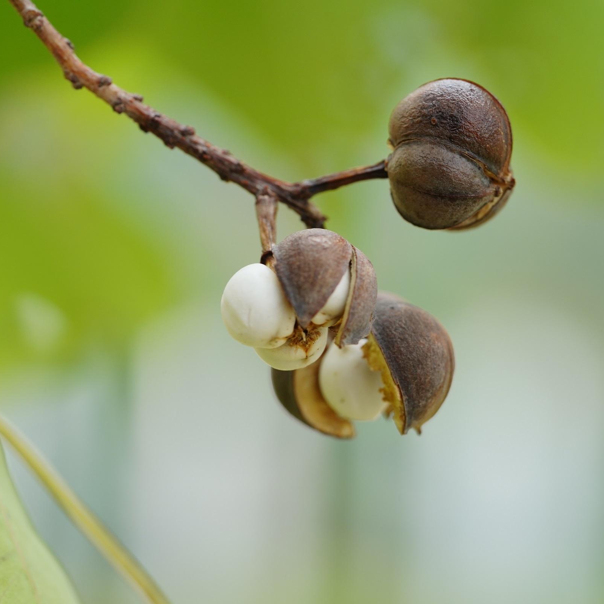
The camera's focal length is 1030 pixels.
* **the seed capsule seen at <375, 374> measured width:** 0.016 m
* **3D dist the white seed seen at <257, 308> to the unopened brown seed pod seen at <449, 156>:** 0.022 m
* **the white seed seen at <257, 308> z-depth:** 0.083 m
